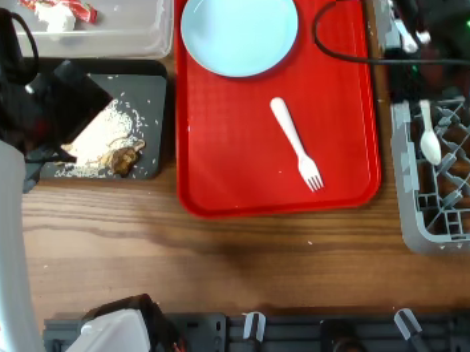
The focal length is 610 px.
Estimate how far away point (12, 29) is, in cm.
55.5
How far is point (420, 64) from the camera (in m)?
0.627
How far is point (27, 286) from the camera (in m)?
0.445
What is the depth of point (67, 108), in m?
0.636
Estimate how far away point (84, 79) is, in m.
0.660
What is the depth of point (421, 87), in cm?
66.3
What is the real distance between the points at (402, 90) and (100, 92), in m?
0.335
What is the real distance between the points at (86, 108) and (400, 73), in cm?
34.3
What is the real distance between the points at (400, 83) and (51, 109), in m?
0.369
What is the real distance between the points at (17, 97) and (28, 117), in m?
0.019
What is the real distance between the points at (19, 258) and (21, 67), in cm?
18.9
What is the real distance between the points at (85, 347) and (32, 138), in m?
0.202
